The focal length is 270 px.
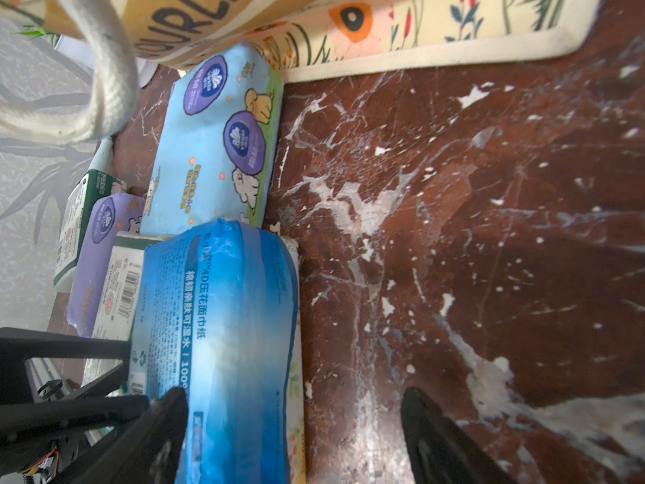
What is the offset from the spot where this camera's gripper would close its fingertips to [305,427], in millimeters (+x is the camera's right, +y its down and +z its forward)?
(0, 52, 67)

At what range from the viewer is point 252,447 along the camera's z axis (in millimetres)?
122

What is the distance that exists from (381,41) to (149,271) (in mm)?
204

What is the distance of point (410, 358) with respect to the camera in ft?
0.46

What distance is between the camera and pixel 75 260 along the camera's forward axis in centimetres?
29.3

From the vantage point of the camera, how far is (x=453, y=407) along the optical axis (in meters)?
0.13

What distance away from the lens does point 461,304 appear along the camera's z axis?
0.13 m

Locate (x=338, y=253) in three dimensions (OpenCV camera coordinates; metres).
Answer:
(0.009, 0.007, 0.173)

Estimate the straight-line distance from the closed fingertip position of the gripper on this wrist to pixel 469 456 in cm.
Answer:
5.2

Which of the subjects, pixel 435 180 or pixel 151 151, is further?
pixel 151 151

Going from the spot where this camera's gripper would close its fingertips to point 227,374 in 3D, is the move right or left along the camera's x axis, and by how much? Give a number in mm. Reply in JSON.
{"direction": "left", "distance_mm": 34}

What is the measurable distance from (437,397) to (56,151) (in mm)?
812

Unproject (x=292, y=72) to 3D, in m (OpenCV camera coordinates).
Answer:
(-0.026, -0.132, 0.227)

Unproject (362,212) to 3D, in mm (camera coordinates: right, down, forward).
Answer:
(23, -17, 170)

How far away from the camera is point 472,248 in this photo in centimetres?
13.7

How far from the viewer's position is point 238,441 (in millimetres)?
118

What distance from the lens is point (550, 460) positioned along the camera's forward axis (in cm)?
10.9

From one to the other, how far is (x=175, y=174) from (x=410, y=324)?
0.581 feet

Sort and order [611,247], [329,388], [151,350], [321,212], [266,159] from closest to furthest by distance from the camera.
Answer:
[611,247] → [151,350] → [329,388] → [321,212] → [266,159]

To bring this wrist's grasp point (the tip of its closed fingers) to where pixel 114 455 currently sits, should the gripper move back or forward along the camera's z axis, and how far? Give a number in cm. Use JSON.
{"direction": "back", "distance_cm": 3.5}

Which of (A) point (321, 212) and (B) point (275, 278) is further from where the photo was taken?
(A) point (321, 212)

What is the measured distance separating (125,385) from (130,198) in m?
0.17

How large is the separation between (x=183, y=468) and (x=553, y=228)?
0.598 feet

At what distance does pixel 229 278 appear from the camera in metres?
0.13

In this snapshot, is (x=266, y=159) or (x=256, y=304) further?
(x=266, y=159)

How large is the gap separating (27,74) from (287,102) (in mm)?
679

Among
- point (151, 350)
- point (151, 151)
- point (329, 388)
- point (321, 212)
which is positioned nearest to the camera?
point (151, 350)
